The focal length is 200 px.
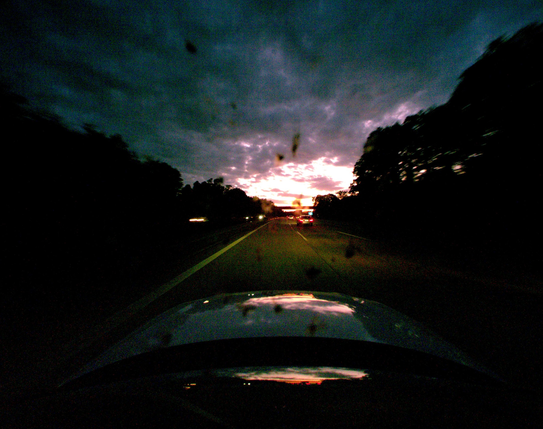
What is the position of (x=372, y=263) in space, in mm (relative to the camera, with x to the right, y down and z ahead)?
(2960, 1494, 6168)

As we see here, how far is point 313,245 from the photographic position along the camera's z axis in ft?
32.2

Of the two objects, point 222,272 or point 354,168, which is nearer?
point 222,272

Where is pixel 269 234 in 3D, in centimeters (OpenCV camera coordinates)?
(-42, 160, 1550)

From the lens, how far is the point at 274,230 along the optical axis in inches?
761

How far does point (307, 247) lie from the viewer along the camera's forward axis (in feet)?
30.4

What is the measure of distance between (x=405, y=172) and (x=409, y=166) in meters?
9.76

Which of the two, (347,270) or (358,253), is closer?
(347,270)

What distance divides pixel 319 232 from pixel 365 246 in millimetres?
7444

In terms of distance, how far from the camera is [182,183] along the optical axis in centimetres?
6061

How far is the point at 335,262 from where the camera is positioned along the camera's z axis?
20.5 feet

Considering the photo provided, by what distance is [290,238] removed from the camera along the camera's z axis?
505 inches

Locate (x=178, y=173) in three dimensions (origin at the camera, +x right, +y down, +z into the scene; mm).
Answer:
(-28609, -11553, 60057)

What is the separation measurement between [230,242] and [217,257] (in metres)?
4.03

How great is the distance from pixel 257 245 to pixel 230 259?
3192mm

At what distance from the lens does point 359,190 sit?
69.7m

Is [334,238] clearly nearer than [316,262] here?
No

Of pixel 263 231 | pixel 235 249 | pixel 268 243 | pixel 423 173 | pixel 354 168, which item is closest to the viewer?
pixel 235 249

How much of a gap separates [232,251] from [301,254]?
2.87m

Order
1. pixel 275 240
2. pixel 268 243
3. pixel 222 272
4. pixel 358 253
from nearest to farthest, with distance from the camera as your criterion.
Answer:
pixel 222 272 → pixel 358 253 → pixel 268 243 → pixel 275 240

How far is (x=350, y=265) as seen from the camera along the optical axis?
5.98 m

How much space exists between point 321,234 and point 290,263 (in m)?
9.34

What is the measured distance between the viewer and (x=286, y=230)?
65.4 ft
